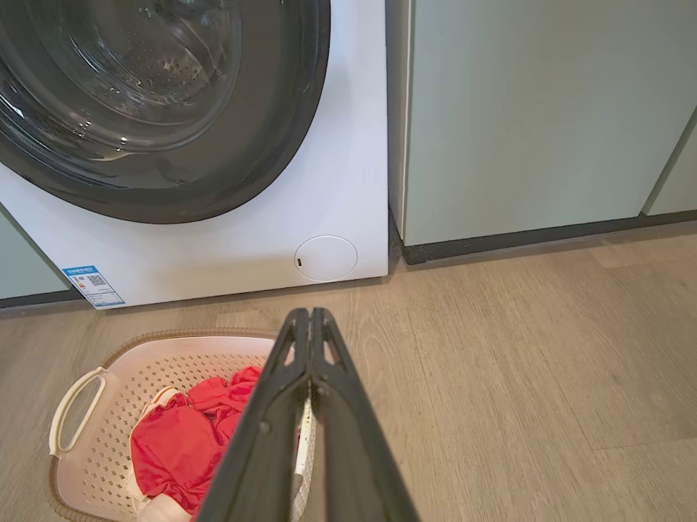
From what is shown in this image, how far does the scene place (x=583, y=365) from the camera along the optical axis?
1.884 feet

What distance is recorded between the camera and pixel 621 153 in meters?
0.595

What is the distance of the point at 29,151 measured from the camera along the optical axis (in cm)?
42.5

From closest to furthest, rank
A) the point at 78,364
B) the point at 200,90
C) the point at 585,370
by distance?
the point at 200,90
the point at 585,370
the point at 78,364

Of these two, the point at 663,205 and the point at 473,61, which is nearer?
the point at 473,61

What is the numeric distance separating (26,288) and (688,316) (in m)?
1.200

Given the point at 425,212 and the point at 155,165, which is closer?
the point at 155,165

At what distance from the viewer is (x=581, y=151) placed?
0.581 meters

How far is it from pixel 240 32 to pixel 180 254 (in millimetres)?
376

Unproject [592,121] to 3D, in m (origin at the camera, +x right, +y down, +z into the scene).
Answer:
(0.350, -0.202, 0.548)

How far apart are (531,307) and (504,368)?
0.143 meters

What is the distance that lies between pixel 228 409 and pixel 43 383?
43.2 cm

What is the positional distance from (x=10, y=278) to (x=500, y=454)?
89.9 cm

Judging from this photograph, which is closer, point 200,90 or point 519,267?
point 200,90

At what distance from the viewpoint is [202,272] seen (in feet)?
2.105

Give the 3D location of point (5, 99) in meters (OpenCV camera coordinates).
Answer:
(-0.432, -0.205, 0.389)

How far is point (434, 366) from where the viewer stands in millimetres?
585

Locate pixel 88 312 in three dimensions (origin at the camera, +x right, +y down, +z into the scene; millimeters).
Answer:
(-576, 115, 728)

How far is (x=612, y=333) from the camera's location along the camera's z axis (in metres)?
0.611

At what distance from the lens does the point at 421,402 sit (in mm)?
544

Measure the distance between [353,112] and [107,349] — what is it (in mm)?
630

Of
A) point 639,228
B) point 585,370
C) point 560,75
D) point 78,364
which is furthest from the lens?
point 639,228

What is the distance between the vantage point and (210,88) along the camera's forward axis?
435 millimetres
